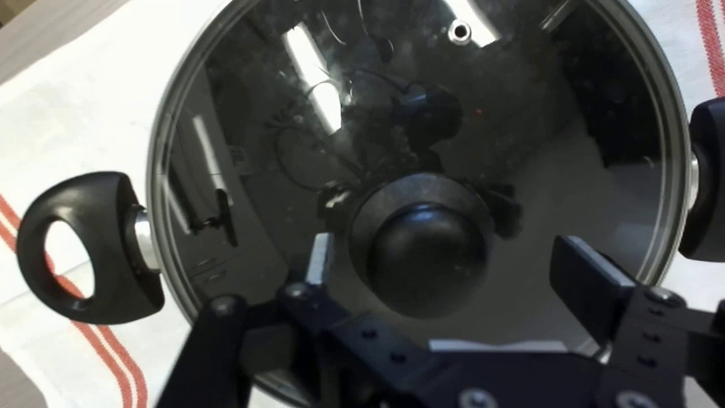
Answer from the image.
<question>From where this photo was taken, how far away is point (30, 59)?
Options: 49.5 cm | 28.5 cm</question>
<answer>28.5 cm</answer>
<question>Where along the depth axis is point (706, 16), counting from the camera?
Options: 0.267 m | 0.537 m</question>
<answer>0.267 m</answer>
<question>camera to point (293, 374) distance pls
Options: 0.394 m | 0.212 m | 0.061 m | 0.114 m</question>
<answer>0.114 m</answer>
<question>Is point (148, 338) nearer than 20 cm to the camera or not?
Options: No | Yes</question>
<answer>No</answer>
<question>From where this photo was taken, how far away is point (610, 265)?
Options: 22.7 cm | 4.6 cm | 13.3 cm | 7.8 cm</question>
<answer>13.3 cm</answer>
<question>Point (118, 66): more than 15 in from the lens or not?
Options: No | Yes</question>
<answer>No</answer>
